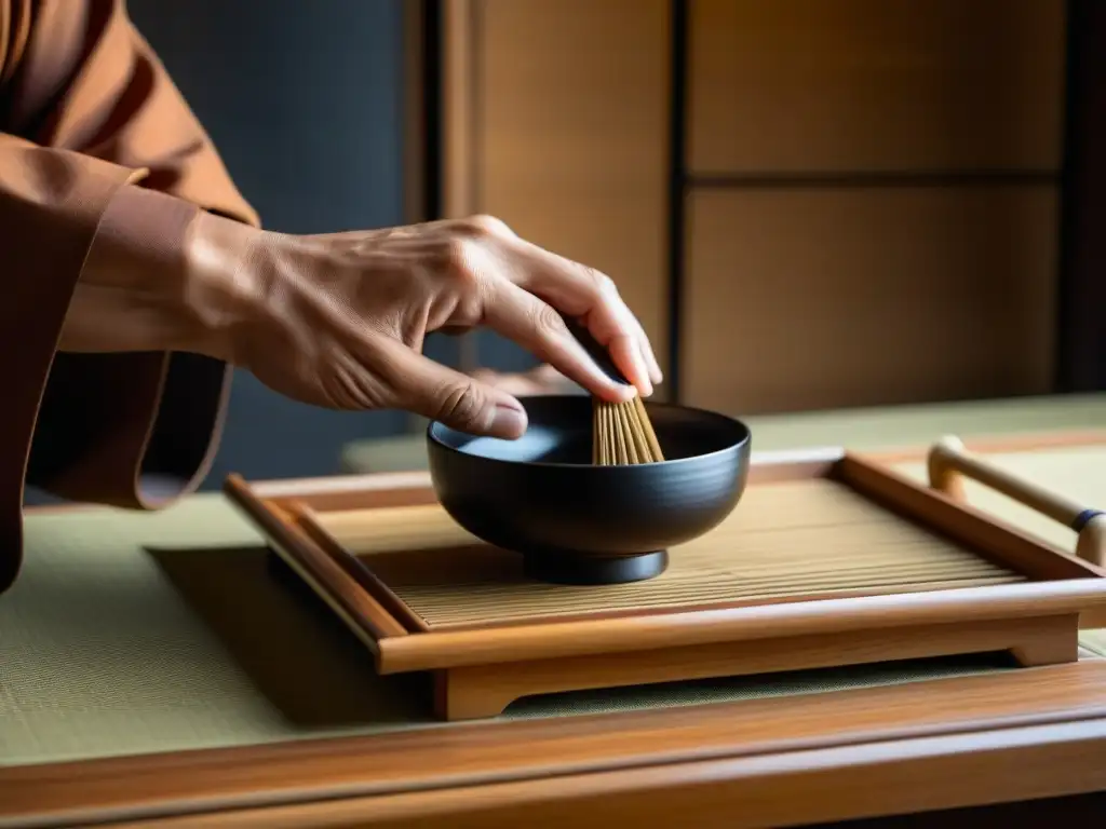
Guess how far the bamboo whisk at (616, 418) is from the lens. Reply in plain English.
0.899 m.
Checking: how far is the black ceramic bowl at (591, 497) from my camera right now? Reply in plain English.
0.835 m, roughly.
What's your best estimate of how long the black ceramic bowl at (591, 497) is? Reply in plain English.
It's about 0.116 m long.
